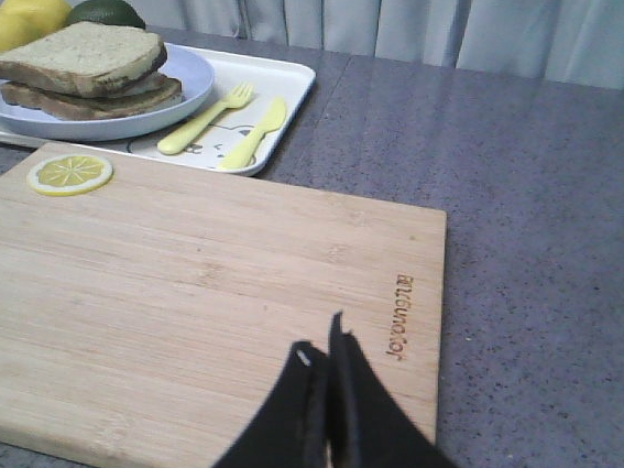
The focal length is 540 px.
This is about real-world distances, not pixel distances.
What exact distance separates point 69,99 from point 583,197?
460 mm

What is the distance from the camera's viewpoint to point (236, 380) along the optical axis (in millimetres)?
275

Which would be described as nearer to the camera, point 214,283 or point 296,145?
point 214,283

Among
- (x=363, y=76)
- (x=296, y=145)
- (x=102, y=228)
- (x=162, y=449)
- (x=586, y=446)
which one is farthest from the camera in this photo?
(x=363, y=76)

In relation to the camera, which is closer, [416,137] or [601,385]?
[601,385]

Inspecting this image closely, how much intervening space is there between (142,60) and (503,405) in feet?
1.317

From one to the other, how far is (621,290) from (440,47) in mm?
434

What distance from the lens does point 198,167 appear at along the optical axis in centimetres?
43.8

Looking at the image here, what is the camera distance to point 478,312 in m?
0.348

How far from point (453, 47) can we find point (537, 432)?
55.3 cm

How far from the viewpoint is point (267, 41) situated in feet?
2.472

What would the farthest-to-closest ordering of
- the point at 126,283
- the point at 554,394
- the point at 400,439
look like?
the point at 126,283 > the point at 554,394 > the point at 400,439

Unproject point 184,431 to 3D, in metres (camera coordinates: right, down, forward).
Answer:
(-0.059, 0.090, 0.251)

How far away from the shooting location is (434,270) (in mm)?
352

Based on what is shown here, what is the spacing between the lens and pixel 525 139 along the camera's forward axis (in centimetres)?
56.0

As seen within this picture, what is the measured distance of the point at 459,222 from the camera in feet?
1.402

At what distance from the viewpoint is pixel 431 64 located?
0.721m

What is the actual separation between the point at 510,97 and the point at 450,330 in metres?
0.415

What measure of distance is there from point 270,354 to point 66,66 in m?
0.338

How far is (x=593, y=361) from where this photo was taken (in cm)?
32.1

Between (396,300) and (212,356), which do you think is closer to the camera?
(212,356)

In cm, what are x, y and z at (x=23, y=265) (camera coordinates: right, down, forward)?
(-17.5, 1.9, 33.3)

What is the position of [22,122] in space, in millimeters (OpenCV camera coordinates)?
(-238, -91, 451)
